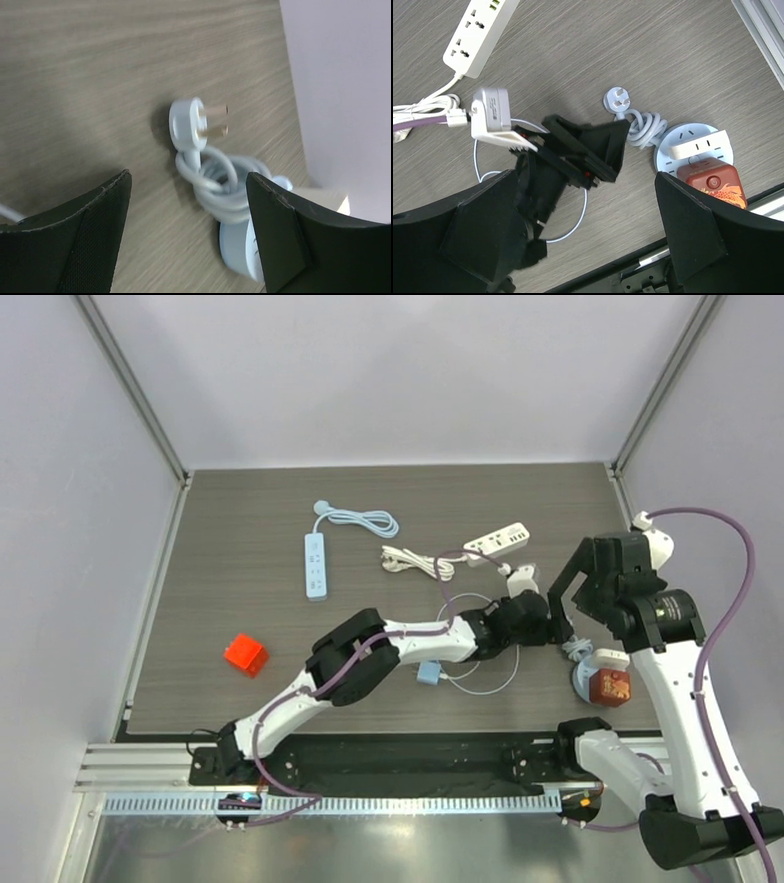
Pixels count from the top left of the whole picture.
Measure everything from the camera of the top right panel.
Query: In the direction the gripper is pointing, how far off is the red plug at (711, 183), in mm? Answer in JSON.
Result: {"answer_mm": 57}
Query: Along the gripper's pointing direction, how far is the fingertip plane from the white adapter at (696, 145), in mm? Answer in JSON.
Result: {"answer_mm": 88}
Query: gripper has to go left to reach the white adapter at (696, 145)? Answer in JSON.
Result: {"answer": false}
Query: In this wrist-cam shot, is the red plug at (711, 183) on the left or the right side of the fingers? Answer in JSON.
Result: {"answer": "right"}
